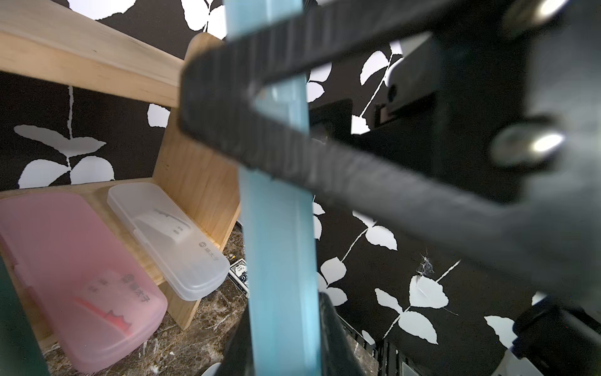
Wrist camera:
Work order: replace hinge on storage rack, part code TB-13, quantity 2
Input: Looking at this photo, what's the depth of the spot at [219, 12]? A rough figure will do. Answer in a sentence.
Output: Along the camera's viewing axis, the spot at [219, 12] is 49 centimeters out.
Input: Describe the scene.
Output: A dark gripper is close to the camera, with a light blue object upright between its jaws. Behind it, a wooden shelf holds two translucent plastic cases, one pink and one clear. The backdrop is black with white leaf patterns, above a brown mottled surface.
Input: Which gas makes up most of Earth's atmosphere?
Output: Nitrogen
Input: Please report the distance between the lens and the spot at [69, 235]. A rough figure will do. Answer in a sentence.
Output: The range from the camera to the spot at [69, 235] is 23 centimeters.
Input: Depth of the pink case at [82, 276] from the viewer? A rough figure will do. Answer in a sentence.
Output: From the viewpoint of this photo, the pink case at [82, 276] is 20 centimeters away.
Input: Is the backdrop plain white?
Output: No, it's black with white leaves.
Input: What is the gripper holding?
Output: It appears to be holding a long, light blue object.
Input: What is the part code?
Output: The part code is TB-13.
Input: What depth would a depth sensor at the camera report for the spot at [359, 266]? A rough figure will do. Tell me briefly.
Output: The scene depth at the spot at [359, 266] is 68 centimeters.
